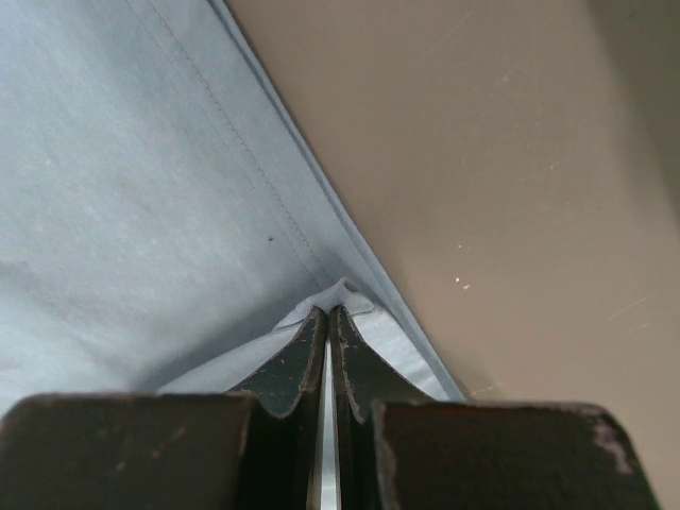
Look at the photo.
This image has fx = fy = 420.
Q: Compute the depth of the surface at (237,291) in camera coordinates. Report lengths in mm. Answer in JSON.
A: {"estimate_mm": 179}
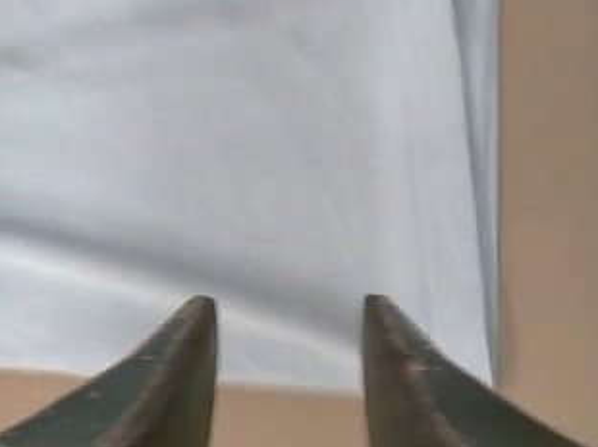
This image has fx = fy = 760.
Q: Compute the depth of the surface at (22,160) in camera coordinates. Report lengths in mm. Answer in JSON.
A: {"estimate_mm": 316}
